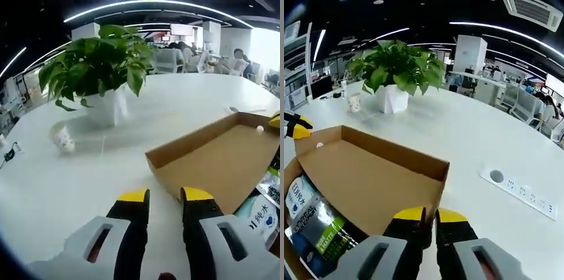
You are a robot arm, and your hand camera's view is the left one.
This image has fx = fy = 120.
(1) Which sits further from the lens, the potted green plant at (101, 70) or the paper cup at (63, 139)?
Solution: paper cup
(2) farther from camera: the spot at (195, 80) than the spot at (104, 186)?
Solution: yes
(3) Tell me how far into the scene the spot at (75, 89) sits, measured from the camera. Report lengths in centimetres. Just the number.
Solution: 26.2
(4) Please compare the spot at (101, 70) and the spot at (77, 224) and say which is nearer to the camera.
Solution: spot at (77, 224)
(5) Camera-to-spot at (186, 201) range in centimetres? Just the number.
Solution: 8.1
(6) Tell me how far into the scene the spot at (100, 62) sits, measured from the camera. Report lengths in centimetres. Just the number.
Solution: 24.1
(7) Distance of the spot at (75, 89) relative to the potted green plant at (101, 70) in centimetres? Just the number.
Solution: 7.9
